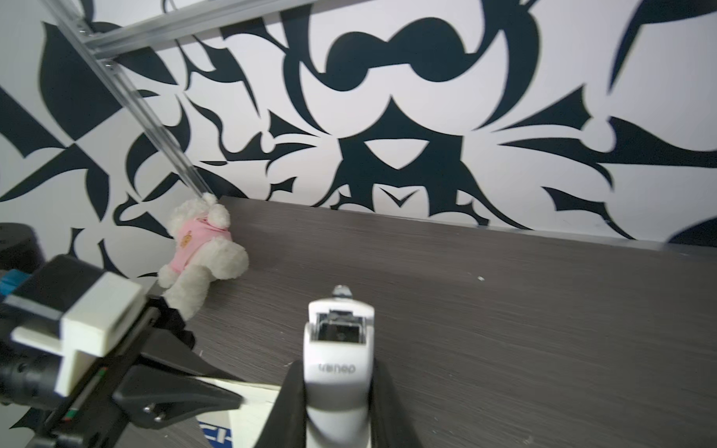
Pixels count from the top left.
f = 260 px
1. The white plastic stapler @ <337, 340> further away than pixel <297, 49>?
No.
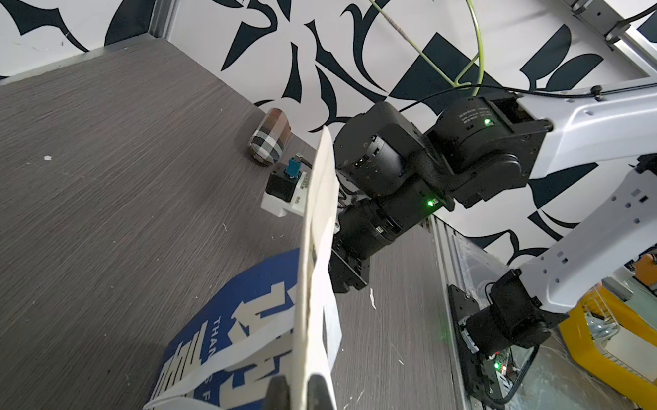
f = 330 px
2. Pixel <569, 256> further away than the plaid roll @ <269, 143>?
No.
